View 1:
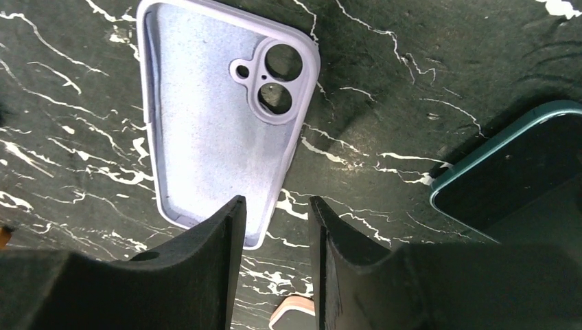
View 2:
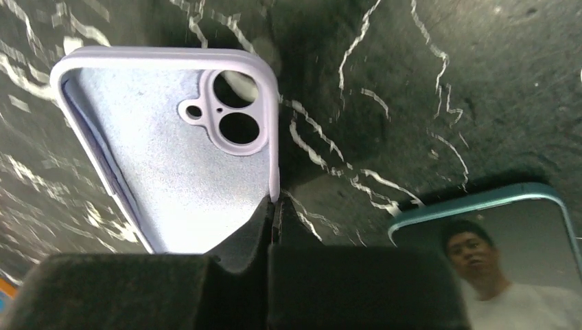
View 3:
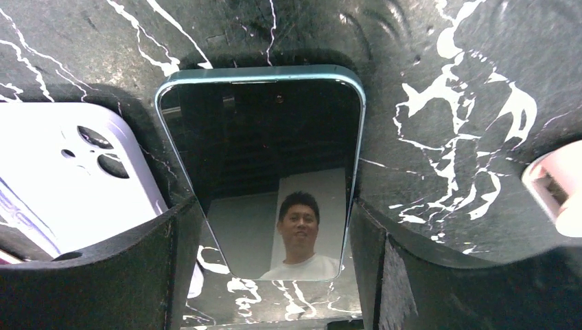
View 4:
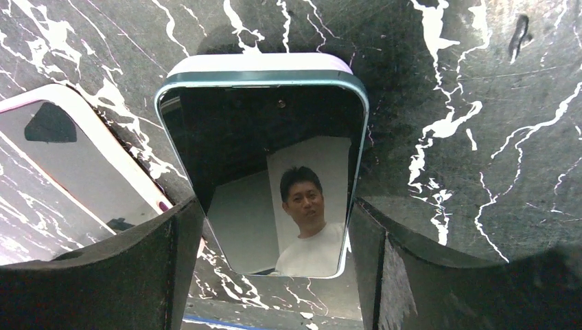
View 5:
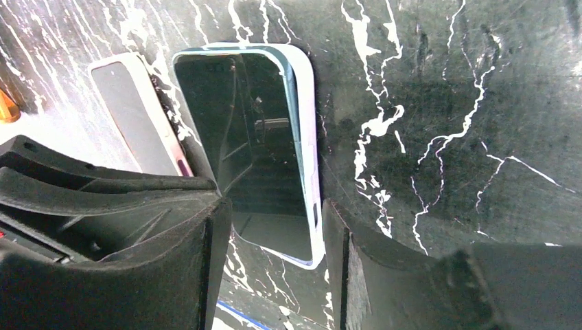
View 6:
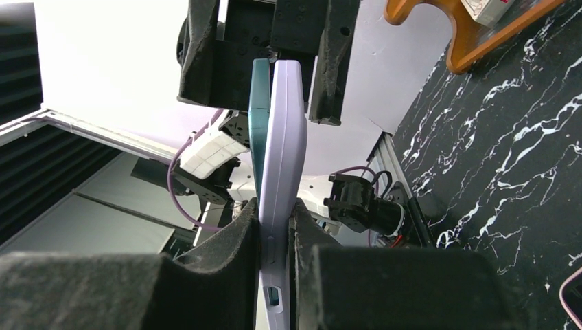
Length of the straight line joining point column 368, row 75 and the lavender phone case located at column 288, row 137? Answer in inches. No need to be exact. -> 27
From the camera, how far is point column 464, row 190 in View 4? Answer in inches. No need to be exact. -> 5
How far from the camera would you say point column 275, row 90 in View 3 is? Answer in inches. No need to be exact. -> 4
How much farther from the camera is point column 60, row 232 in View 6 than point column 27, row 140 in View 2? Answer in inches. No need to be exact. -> 102
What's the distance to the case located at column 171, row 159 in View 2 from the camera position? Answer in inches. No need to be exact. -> 6
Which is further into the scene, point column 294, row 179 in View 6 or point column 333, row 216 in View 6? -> point column 333, row 216 in View 6
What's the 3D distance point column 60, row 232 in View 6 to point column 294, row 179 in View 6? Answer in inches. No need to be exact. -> 138
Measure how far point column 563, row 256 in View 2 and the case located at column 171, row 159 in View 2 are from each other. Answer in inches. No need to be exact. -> 7
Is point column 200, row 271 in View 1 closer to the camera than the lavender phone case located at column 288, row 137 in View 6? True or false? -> true
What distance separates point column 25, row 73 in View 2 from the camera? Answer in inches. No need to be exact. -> 6
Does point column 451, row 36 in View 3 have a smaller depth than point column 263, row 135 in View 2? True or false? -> true
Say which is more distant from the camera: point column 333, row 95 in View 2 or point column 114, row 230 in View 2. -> point column 114, row 230 in View 2
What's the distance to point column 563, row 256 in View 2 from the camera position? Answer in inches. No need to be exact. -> 5
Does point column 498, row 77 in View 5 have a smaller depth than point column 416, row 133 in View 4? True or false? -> true
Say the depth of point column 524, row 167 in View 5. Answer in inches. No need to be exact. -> 4
